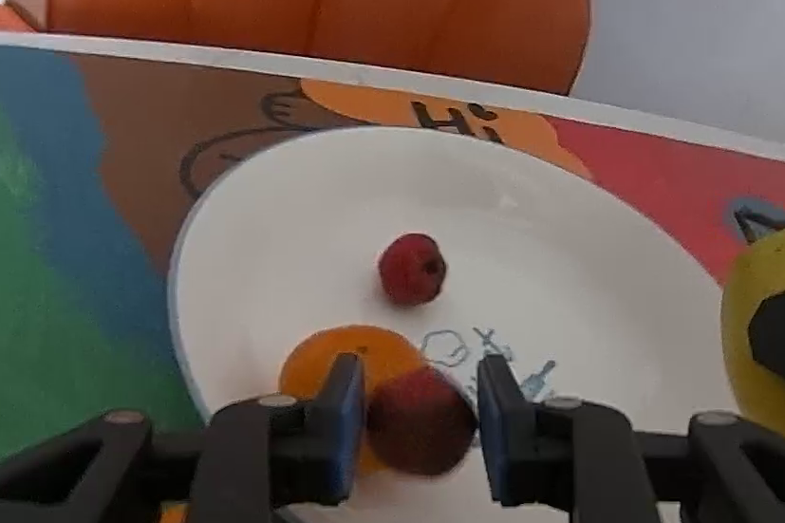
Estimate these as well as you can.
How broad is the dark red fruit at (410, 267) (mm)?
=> Somewhere near 23 mm.
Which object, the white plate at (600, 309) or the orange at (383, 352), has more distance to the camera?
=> The white plate is deeper.
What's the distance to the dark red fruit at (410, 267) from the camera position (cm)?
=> Looks like 24.2 cm.
